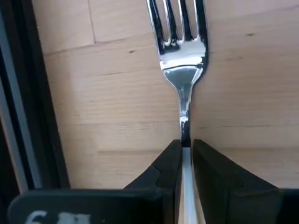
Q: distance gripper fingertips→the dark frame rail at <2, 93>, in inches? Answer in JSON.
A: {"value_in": 4.3}
